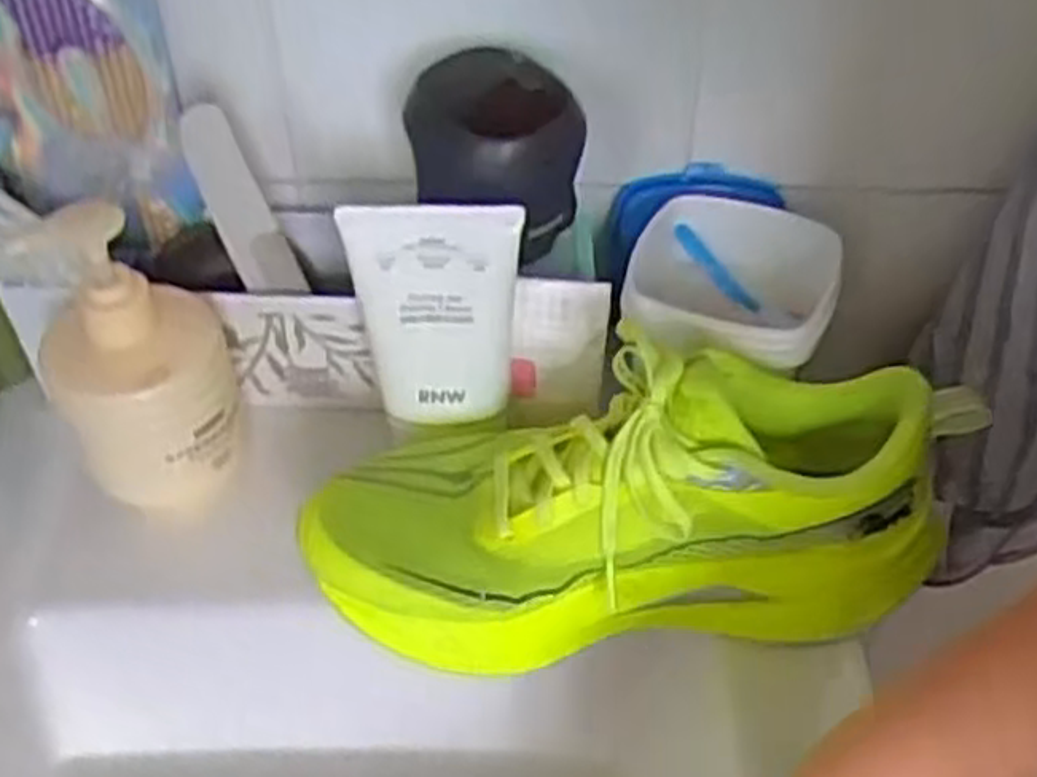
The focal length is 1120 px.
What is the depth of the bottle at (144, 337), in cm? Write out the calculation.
Edges: (50, 214), (210, 497)
True size across the view: about 14.1 cm
Size in the image = sqrt((210 - 50)^2 + (497 - 214)^2) = 325 px
Depth = focal length * true size / size in the image = 1120 * 14.1 / 325 = 48.6 cm
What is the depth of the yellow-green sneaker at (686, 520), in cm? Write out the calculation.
Edges: (315, 495), (987, 425)
True size across the view: about 29.0 cm
Size in the image = sqrt((987 - 315)^2 + (495 - 425)^2) = 676 px
Depth = focal length * true size / size in the image = 1120 * 29.0 / 676 = 48.0 cm
